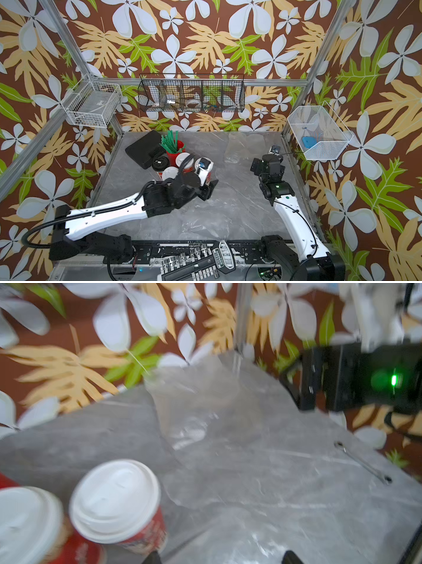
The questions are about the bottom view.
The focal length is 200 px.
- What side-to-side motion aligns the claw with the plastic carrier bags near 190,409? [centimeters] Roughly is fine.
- Left by 7 cm
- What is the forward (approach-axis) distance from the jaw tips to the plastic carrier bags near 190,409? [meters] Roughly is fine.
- Approximately 0.38 m
